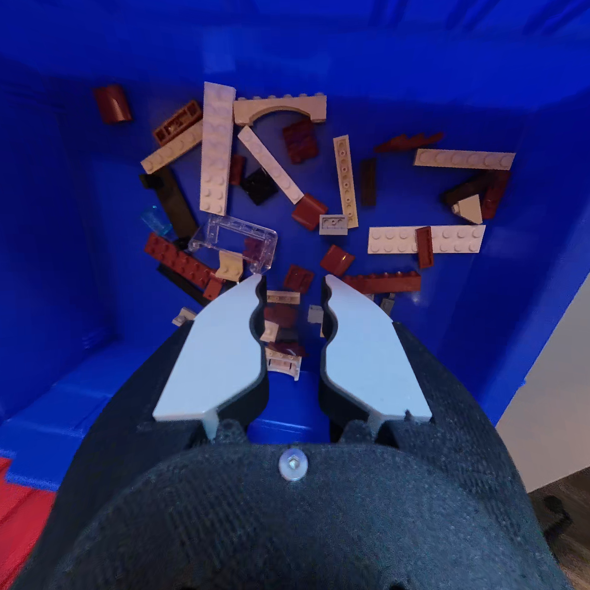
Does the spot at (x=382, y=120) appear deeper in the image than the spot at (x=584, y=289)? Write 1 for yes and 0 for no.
0
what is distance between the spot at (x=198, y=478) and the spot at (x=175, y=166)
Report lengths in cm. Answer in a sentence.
Measured in 3D, the distance from the spot at (x=198, y=478) to the spot at (x=175, y=166) is 16.4 cm.
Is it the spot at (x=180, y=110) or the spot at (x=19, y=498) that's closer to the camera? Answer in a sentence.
Between the spot at (x=180, y=110) and the spot at (x=19, y=498), the one more in the foreground is the spot at (x=180, y=110).
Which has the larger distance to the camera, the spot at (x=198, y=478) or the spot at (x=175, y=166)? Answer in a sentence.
Ranking the spot at (x=198, y=478) and the spot at (x=175, y=166) by depth, the farther comes out as the spot at (x=175, y=166).
